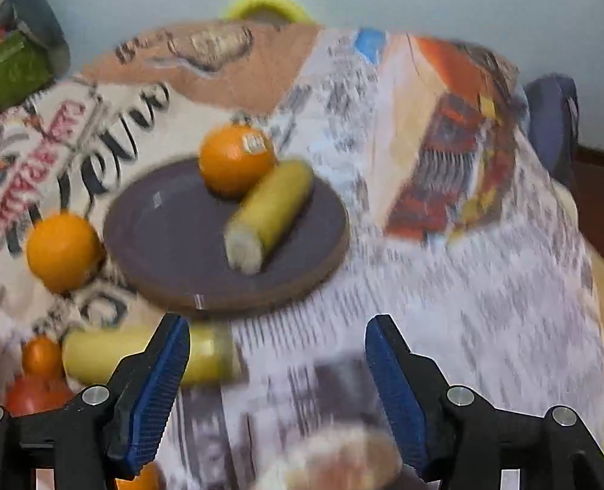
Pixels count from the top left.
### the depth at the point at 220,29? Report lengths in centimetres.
52

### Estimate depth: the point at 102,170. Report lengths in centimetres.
34

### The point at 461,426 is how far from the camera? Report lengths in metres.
0.07

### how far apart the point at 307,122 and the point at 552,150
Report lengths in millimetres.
1097

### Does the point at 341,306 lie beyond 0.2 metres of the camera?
Yes.

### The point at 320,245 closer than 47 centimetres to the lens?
Yes.

